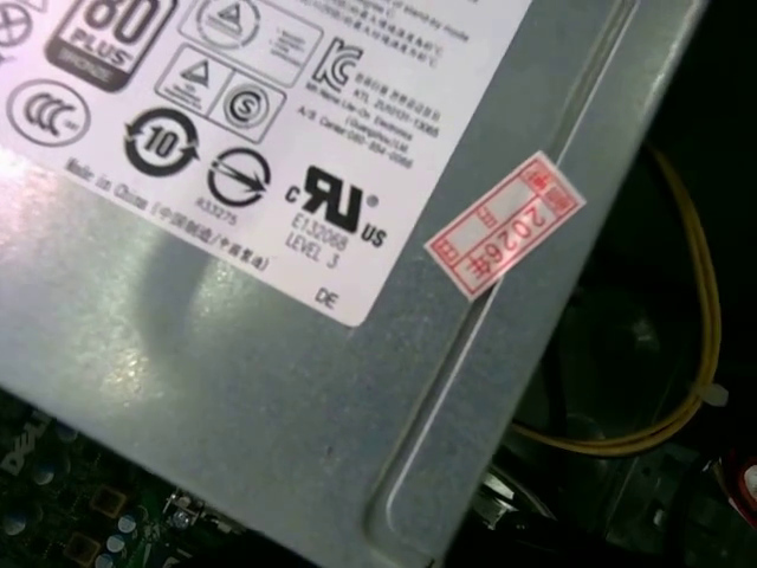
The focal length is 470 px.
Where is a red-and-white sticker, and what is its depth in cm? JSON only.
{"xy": [535, 200], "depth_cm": 4.5}
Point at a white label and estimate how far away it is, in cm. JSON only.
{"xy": [285, 133], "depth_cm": 4.5}
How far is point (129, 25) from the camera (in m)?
0.046
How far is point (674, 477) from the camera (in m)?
0.188
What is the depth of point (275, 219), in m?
0.044
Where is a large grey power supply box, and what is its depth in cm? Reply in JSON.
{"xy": [169, 298], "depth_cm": 4.3}
